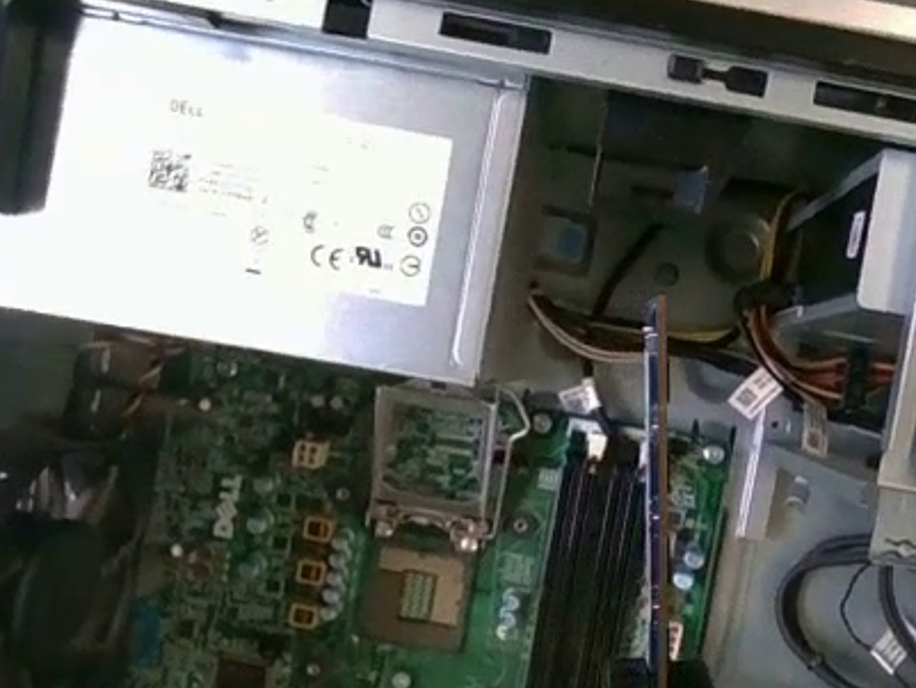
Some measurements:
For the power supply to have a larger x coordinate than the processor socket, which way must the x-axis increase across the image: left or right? left
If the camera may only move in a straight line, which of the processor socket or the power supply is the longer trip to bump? the processor socket
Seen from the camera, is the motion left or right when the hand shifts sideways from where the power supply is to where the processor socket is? right
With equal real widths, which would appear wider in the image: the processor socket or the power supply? the power supply
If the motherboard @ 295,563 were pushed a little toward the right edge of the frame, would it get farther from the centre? no
